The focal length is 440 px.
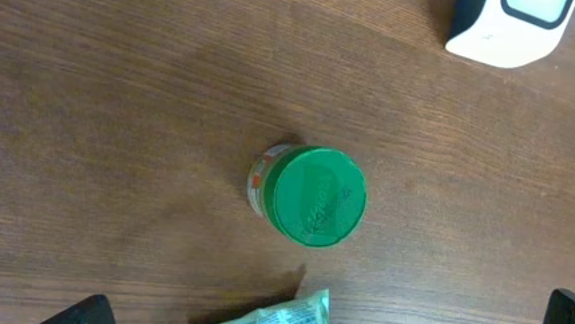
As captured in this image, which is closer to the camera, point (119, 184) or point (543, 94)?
point (119, 184)

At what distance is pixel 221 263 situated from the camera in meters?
0.35

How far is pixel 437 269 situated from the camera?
16.12 inches

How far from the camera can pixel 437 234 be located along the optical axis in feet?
1.33

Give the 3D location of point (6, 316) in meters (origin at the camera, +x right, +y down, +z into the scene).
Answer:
(-0.188, 0.104, 0.310)

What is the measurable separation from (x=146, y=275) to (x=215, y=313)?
0.06 m

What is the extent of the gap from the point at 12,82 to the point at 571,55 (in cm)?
51.2

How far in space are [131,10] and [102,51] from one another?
0.04 m

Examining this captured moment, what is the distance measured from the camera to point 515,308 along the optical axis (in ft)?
1.45

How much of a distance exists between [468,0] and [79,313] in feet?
1.27

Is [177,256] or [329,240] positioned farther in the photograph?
[177,256]

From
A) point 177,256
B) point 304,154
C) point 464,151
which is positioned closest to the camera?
point 304,154

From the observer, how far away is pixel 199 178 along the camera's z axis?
34.0 cm

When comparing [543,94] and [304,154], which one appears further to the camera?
[543,94]

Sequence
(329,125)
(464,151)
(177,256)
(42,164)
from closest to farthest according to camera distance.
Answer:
1. (42,164)
2. (177,256)
3. (329,125)
4. (464,151)

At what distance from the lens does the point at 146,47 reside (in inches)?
12.72

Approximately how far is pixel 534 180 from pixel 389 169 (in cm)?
17.8

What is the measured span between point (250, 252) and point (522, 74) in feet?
1.06

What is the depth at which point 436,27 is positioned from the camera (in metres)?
0.39

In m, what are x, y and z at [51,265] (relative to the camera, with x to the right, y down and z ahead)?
(-0.161, 0.071, 0.316)

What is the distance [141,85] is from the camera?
32.4 cm

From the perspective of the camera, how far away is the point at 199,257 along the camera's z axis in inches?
13.55

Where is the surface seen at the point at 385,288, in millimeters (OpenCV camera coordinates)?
(91, 117, 394)
